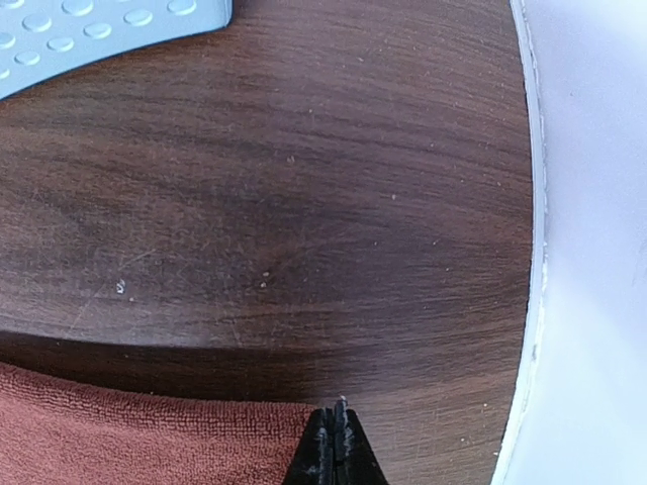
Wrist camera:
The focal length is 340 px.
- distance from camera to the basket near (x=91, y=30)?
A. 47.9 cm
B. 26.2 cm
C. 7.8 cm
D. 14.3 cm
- C
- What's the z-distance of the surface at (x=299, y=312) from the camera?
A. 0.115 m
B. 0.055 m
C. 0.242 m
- A
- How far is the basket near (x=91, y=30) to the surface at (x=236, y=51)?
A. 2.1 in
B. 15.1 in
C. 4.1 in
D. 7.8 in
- A
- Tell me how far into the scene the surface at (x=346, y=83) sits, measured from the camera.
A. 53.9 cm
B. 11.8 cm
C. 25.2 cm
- B
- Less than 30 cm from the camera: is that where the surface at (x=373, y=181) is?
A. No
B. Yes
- B
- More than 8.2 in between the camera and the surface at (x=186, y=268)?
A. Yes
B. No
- B
